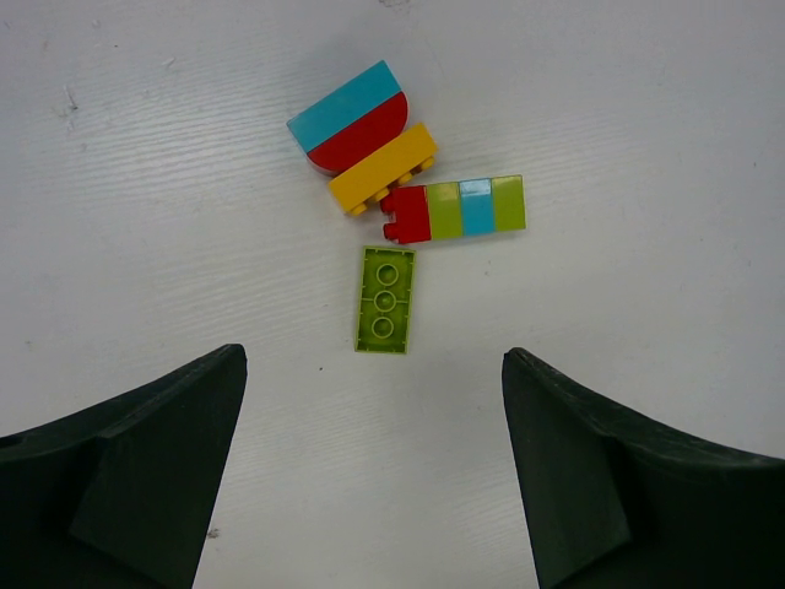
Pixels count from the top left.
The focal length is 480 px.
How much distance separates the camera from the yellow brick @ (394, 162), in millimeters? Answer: roughly 264 mm
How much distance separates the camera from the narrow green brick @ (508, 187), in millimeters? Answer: roughly 273 mm
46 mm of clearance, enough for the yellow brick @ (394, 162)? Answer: yes
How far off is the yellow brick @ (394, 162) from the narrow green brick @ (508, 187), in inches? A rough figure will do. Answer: roughly 3 in
